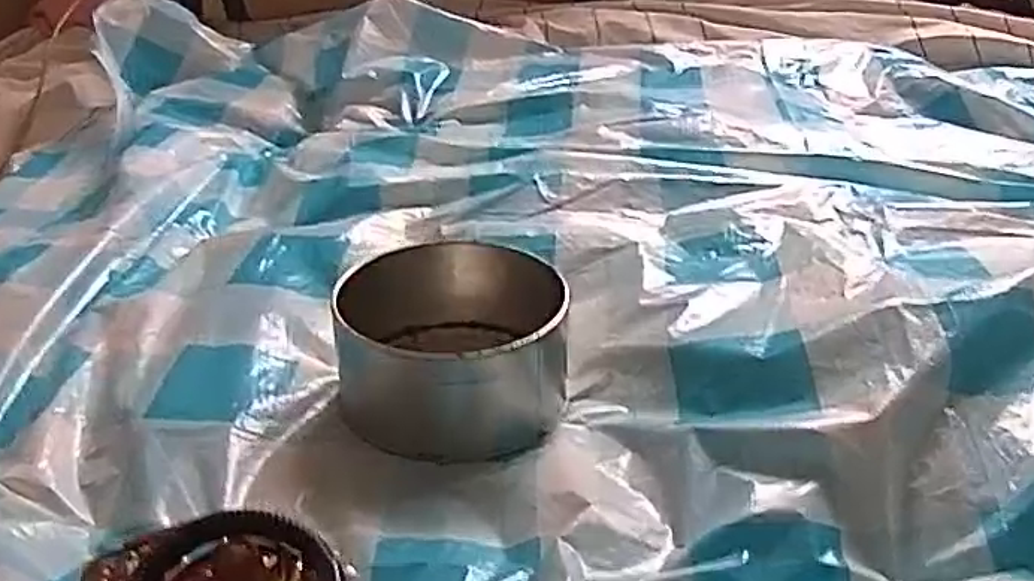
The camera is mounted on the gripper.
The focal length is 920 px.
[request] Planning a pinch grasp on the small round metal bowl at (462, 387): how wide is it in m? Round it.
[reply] 0.09
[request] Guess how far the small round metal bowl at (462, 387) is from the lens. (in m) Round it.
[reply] 0.34
